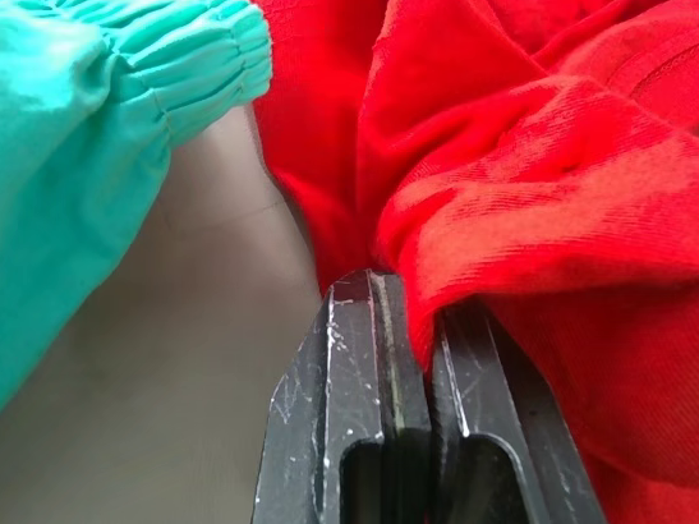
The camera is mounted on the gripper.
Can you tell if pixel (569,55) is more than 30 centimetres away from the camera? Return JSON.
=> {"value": false}
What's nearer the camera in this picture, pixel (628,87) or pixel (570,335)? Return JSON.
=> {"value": "pixel (570,335)"}
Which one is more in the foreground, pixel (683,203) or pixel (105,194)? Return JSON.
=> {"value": "pixel (683,203)"}
